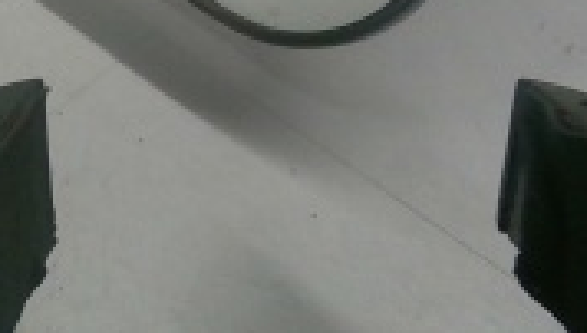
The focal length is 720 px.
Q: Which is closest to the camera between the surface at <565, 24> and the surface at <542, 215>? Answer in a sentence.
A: Depth-wise, of the surface at <565, 24> and the surface at <542, 215>, the nearer is the surface at <542, 215>.
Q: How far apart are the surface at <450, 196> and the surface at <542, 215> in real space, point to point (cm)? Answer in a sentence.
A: The distance separating the surface at <450, 196> and the surface at <542, 215> is roughly 7.1 cm.
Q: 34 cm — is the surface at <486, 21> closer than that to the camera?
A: yep
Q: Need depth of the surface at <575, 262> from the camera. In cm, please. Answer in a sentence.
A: The z-distance from the camera to the surface at <575, 262> is 8.9 cm.
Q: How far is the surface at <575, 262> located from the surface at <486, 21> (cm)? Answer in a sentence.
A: A straight line from the surface at <575, 262> to the surface at <486, 21> would be 12.0 cm long.
